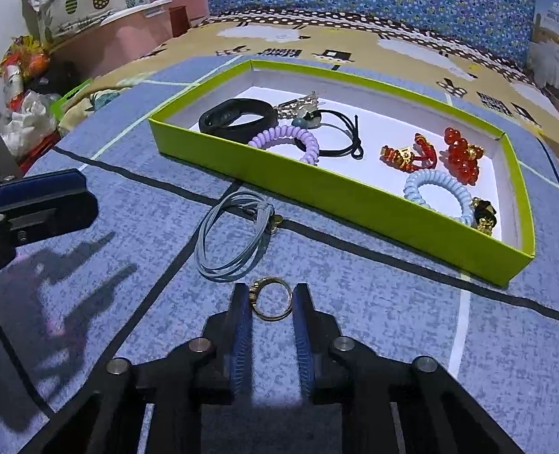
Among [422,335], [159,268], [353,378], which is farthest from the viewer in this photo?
[159,268]

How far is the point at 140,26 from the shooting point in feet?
2.394

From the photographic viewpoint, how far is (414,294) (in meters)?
0.126

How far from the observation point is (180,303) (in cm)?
12.7

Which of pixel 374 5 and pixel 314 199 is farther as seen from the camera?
pixel 374 5

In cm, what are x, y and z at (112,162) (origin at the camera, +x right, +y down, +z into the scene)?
(-14.8, -5.8, 20.5)

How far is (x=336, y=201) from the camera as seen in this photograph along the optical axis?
5.78 inches

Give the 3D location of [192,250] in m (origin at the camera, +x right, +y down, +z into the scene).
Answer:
(-0.049, 0.013, 0.147)

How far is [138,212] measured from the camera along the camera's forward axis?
0.545ft

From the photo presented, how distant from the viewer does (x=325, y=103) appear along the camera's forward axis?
0.249 metres

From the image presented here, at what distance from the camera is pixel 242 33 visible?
751 millimetres

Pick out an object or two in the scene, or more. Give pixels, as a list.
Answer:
- light-blue coil tie (439,190)
- grey cord bracelet (230,241)
- black cord (341,134)
- purple coil tie (286,139)
- black band (237,117)
- gold ring (270,298)

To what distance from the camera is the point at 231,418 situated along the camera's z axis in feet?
0.305

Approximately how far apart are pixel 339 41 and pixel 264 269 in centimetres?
81.6

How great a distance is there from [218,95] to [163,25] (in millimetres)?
1051

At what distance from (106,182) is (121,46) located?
941 millimetres

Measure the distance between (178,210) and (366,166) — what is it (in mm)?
133

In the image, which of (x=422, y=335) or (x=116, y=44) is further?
(x=116, y=44)
